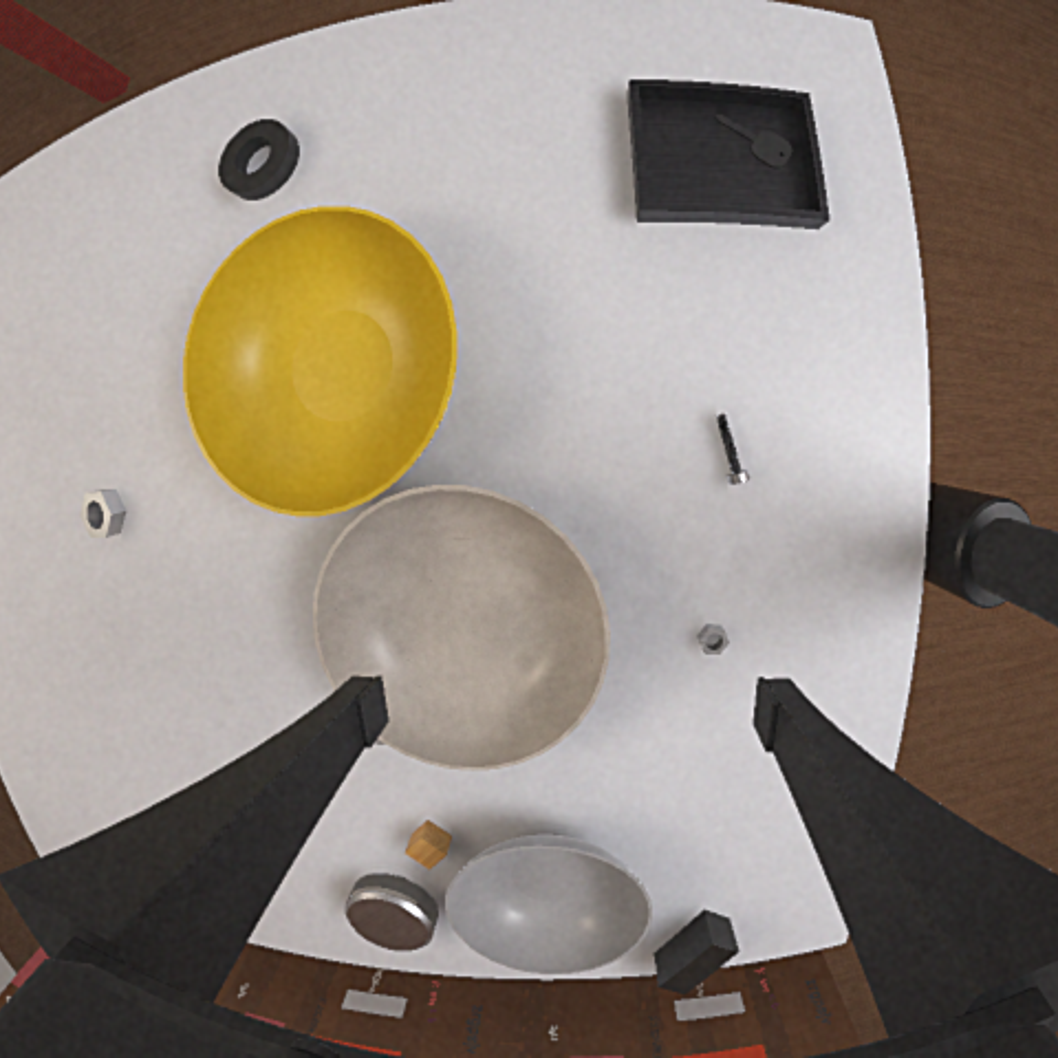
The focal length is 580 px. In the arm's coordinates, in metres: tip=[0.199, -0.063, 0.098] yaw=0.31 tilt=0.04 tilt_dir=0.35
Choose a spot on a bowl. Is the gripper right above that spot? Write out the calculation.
Bowl: pixel (463, 624)
Spot straight below the gripper: (574, 546)
Offset right in the image ≈ -0.080 m
Offset up in the image ≈ -0.065 m
Image right, in the arm's axes = (cos(yaw), sin(yaw)) = (cos(0.31), sin(0.31)) = (0.952, 0.305)
Image up, in the arm's axes = (-sin(yaw), cos(yaw)) = (-0.305, 0.952)
Move = offset right · image right + offset up · image up = -0.080 · (0.952, 0.305) + (-0.065) · (-0.305, 0.952) = (-0.056, -0.086) m
Target = tip + move = (0.199, -0.063) + (-0.056, -0.086) = (0.143, -0.149) m
Distance to move = √((-0.056)² + (-0.086)²) = 0.103 m
Lined up (within 0.02 m)? 0.103 ≥ 0.02, so no
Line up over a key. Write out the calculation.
Key: pixel (763, 144)
Spot straight below the gripper: (574, 546)
Offset right in the image ≈ 0.135 m
Offset up in the image ≈ 0.277 m
Image right, in the arm's axes = (cos(yaw), sin(yaw)) = (cos(0.31), sin(0.31)) = (0.952, 0.305)
Image up, in the arm's axes = (-sin(yaw), cos(yaw)) = (-0.305, 0.952)
Move = offset right · image right + offset up · image up = 0.135 · (0.952, 0.305) + 0.277 · (-0.305, 0.952) = (0.044, 0.305) m
Target = tip + move = (0.199, -0.063) + (0.044, 0.305) = (0.243, 0.242) m
Distance to move = √(0.044² + 0.305²) = 0.308 m
Already lined up (within 0.02 m)? 0.308 ≥ 0.02, so no
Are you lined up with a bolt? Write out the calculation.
Bolt: pixel (732, 455)
Spot straight below the gripper: (574, 546)
Offset right in the image ≈ 0.103 m
Offset up in the image ≈ 0.051 m
Image right, in the arm's axes = (cos(yaw), sin(yaw)) = (cos(0.31), sin(0.31)) = (0.952, 0.305)
Image up, in the arm's axes = (-sin(yaw), cos(yaw)) = (-0.305, 0.952)
Move = offset right · image right + offset up · image up = 0.103 · (0.952, 0.305) + 0.051 · (-0.305, 0.952) = (0.083, 0.080) m
Target = tip + move = (0.199, -0.063) + (0.083, 0.080) = (0.282, 0.017) m
Distance to move = √(0.083² + 0.080²) = 0.115 m
Lined up (within 0.02 m)? 0.115 ≥ 0.02, so no
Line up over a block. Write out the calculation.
Block: pixel (428, 845)
Spot straight below the gripper: (574, 546)
Offset right in the image ≈ -0.124 m
Offset up in the image ≈ -0.251 m
Image right, in the arm's axes = (cos(yaw), sin(yaw)) = (cos(0.31), sin(0.31)) = (0.952, 0.305)
Image up, in the arm's axes = (-sin(yaw), cos(yaw)) = (-0.305, 0.952)
Move = offset right · image right + offset up · image up = -0.124 · (0.952, 0.305) + (-0.251) · (-0.305, 0.952) = (-0.041, -0.277) m
Target = tip + move = (0.199, -0.063) + (-0.041, -0.277) = (0.158, -0.340) m
Distance to move = √((-0.041)² + (-0.277)²) = 0.280 m
Already lined up (within 0.02 m)? 0.280 ≥ 0.02, so no
